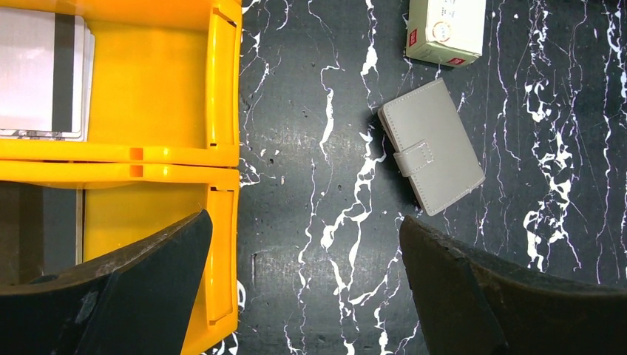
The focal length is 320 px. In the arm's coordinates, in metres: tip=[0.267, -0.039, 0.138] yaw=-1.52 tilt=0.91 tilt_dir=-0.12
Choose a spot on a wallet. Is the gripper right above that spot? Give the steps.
Wallet: pixel (434, 155)
Going straight down, the gripper lands at: (271, 203)
Gap right in the picture ≈ 0.136 m
Gap up in the picture ≈ 0.041 m
Picture right, in the arm's axes = (cos(yaw), sin(yaw)) = (cos(-1.52), sin(-1.52)) = (0.051, -0.999)
Picture up, in the arm's axes = (-sin(yaw), cos(yaw)) = (0.999, 0.051)
Move = gap right × picture right + gap up × picture up = 0.136 × (0.051, -0.999) + 0.041 × (0.999, 0.051) = (0.048, -0.134) m
New position = tip + move = (0.267, -0.039) + (0.048, -0.134) = (0.315, -0.173) m
Length of the move = √(0.048² + (-0.134)²) = 0.142 m
Lined up (within 0.02 m)? 0.142 ≥ 0.02, so no
